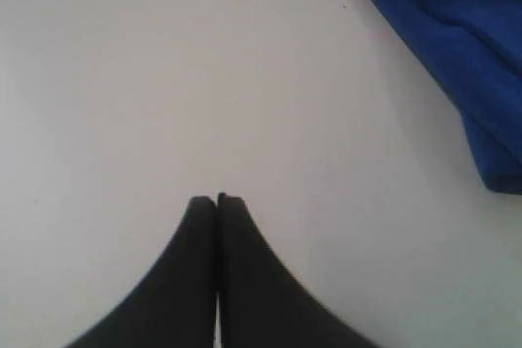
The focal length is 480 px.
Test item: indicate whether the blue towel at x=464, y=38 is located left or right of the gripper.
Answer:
I'd say right.
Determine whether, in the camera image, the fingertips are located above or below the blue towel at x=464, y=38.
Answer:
The fingertips appear below the blue towel at x=464, y=38 in the camera image.
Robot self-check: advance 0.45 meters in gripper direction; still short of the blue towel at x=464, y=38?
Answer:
no
